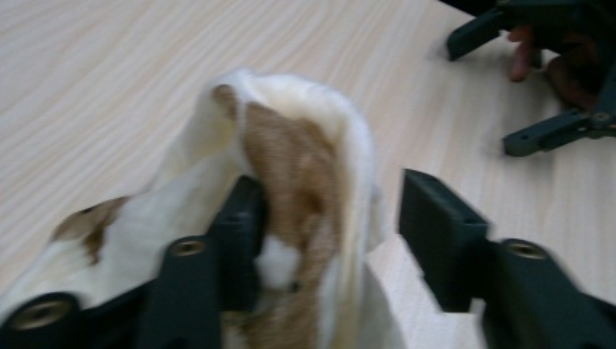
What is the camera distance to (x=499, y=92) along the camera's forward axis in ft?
0.81

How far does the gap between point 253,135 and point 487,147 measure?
0.18 m

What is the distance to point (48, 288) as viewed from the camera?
9.5 centimetres

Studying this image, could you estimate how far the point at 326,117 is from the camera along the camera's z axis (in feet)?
0.30

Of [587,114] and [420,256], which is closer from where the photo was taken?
[420,256]

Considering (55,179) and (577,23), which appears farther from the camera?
(577,23)

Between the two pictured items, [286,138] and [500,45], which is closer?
[286,138]

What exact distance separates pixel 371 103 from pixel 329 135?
0.13 metres

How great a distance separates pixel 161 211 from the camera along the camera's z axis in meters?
0.10

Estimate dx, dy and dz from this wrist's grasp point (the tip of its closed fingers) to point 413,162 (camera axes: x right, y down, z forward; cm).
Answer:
(5.5, -1.5, 7.9)

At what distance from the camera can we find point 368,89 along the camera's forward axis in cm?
22.1

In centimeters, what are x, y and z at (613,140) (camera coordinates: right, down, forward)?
(23.6, -2.7, 24.2)

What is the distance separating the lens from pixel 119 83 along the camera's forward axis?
18.4 cm

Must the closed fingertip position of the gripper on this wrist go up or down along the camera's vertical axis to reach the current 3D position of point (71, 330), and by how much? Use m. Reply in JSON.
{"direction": "down", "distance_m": 0.018}

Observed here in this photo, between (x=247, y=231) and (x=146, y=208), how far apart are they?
51 mm

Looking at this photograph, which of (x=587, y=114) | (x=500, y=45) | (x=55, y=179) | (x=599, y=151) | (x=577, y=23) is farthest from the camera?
(x=500, y=45)

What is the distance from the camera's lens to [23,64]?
0.18m

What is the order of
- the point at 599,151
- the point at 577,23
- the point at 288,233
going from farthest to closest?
the point at 599,151, the point at 577,23, the point at 288,233

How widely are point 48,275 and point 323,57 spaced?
20.0cm

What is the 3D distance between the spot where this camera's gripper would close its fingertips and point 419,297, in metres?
0.08

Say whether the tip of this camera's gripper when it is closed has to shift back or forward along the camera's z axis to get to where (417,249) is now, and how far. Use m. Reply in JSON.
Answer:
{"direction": "back", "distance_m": 0.024}

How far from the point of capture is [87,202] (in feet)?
0.47

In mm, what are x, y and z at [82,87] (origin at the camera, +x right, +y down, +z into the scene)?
(-129, -49, 178)

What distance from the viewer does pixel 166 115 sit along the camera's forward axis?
17.8 centimetres

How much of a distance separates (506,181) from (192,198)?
0.624 ft

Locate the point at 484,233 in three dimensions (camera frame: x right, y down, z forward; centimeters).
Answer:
(4.0, 1.3, 7.0)

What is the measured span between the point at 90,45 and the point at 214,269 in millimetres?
205
